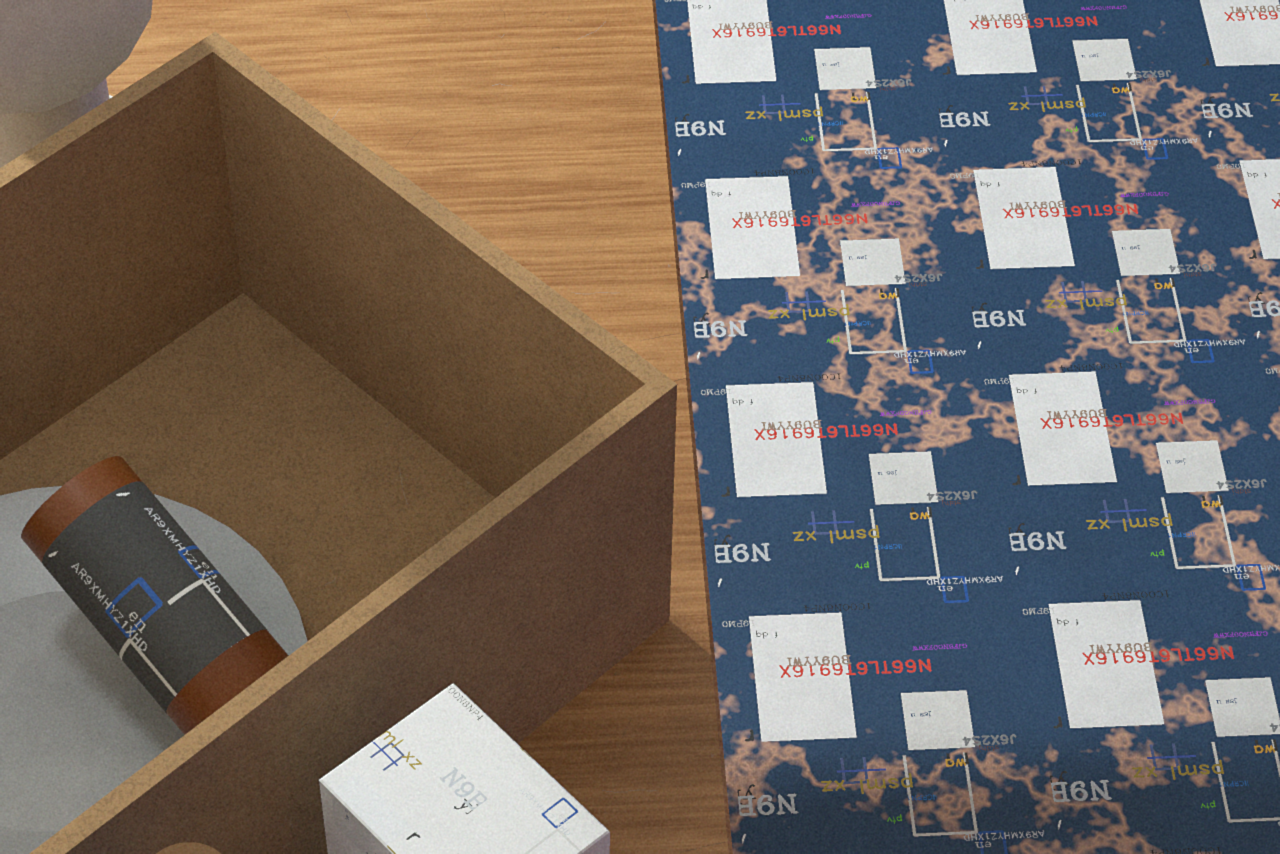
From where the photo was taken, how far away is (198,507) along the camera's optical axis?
1521 mm

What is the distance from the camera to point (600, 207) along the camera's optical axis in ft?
5.42

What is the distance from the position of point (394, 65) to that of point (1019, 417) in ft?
2.71

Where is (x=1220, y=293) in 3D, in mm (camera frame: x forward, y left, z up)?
(2488, -450, 104)

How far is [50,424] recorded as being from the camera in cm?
155.1

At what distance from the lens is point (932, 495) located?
2358 mm

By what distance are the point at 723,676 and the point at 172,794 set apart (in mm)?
1043

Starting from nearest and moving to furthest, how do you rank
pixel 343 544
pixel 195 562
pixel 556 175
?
pixel 195 562
pixel 343 544
pixel 556 175

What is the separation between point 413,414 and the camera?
5.057 feet

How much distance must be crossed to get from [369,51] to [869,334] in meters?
0.81

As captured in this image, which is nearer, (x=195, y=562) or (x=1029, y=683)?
(x=195, y=562)

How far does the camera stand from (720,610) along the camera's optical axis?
2.29 m

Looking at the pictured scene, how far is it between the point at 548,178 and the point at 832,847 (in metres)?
0.67

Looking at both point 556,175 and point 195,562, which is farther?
point 556,175

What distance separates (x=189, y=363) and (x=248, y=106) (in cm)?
15.6

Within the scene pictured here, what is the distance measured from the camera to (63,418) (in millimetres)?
1555

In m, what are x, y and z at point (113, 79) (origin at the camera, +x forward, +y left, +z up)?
(1.707, 0.280, 0.185)

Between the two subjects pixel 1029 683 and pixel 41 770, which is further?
pixel 1029 683

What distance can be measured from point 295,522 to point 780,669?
796 millimetres

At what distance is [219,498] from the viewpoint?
152.5 centimetres

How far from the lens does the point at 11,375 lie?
1.51m

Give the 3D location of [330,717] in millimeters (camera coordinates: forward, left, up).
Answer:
(1298, 125, -118)

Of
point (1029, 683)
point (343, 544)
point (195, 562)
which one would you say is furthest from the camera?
point (1029, 683)
